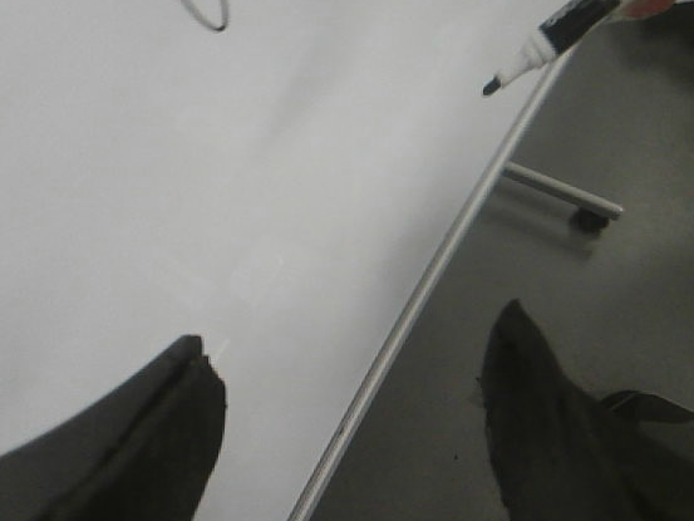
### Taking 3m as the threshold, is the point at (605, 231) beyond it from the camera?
No.

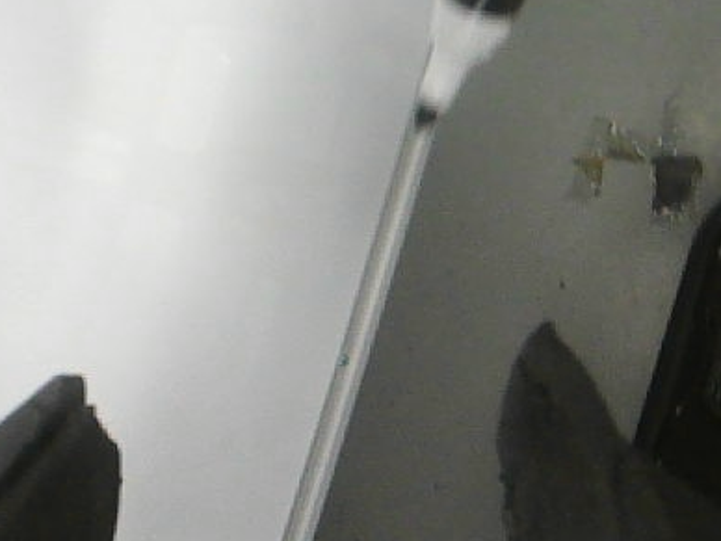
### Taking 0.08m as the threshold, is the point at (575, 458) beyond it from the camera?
Yes.

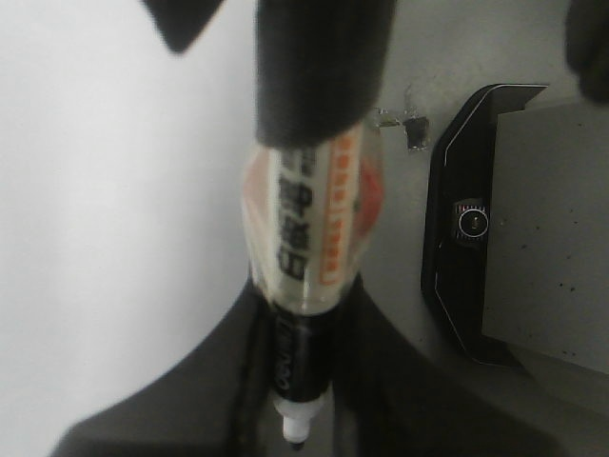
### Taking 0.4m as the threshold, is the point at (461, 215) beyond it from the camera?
Yes.

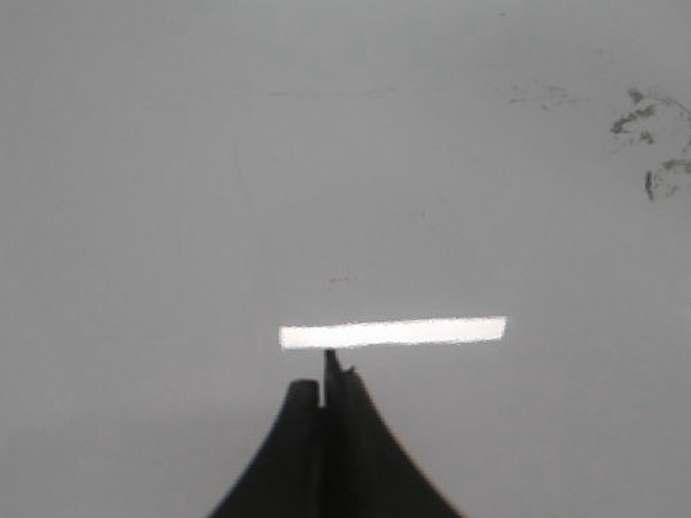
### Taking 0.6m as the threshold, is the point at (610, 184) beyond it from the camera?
No.

